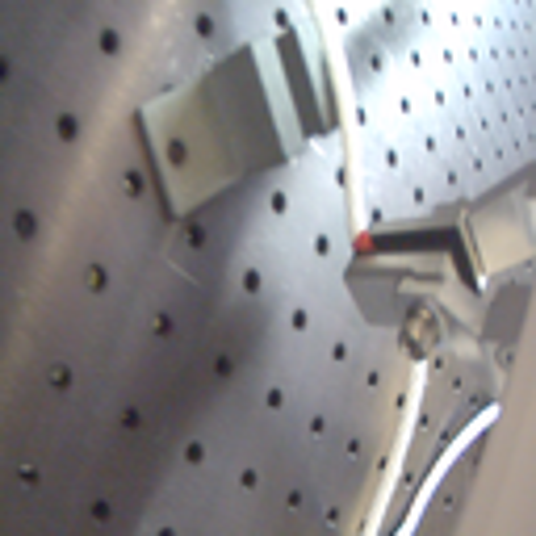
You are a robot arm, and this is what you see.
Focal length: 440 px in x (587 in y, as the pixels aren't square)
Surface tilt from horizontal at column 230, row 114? Approximately 89°.
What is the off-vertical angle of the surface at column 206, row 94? Approximately 86°.
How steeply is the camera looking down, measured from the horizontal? Approximately 55°.
